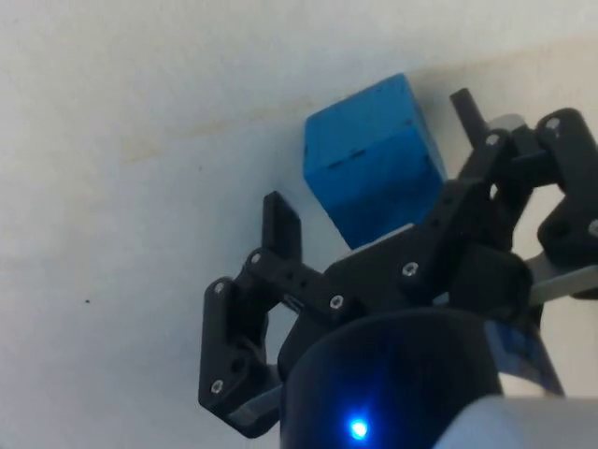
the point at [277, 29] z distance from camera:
245 millimetres
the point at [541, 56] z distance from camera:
247 millimetres
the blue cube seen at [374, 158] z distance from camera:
215 millimetres
